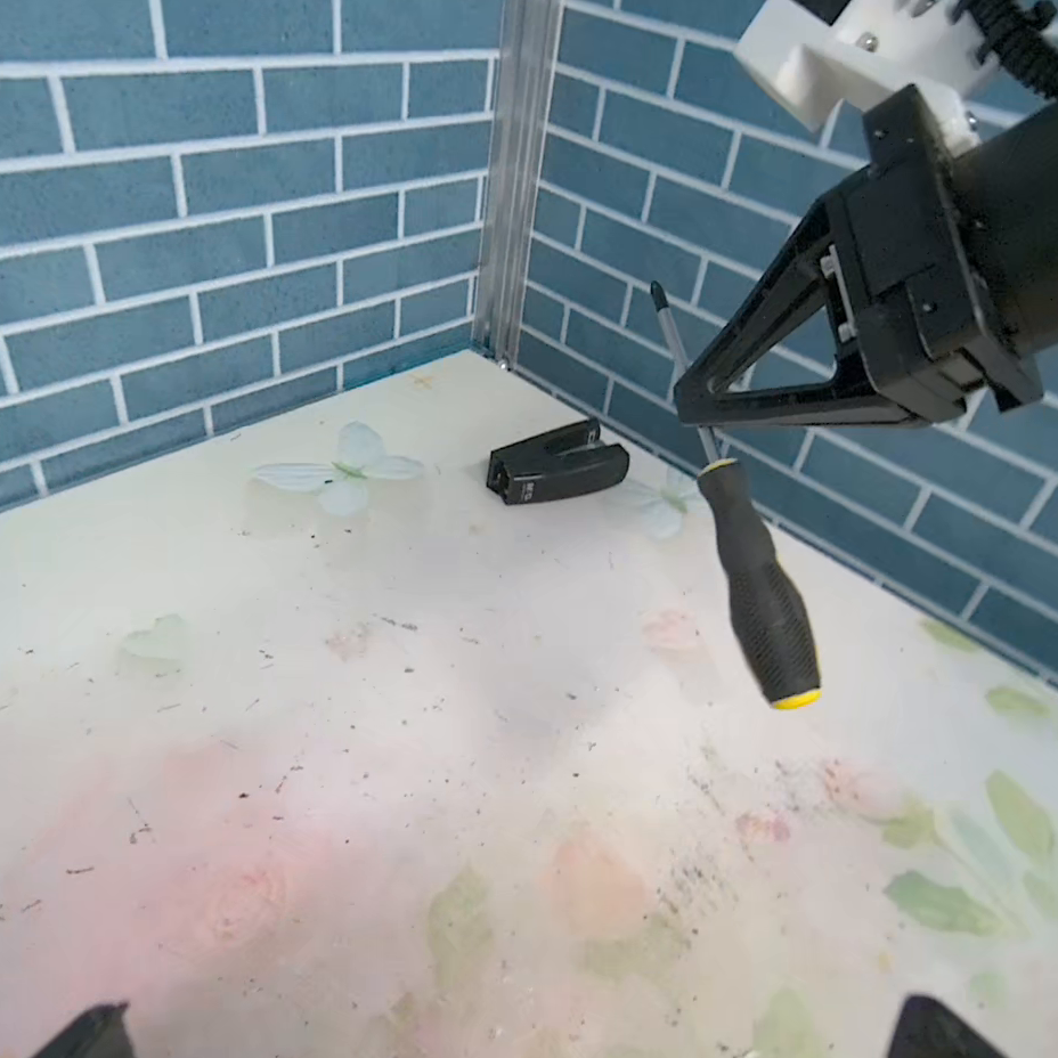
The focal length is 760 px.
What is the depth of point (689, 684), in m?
0.43
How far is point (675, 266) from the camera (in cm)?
59.8
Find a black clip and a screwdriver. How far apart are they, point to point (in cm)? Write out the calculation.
Black clip: at (556, 462), depth ≈ 53.5 cm
Screwdriver: at (753, 576), depth ≈ 25.9 cm
Difference in the image plane ≈ 9.0 cm
Depth difference = 53.5 - 25.9 = 27.6 cm
Distance = sqrt(difference in the image plane^2 + depth difference^2) = sqrt(9.0^2 + 27.6^2) = 29.0 cm
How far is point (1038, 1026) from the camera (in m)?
0.32
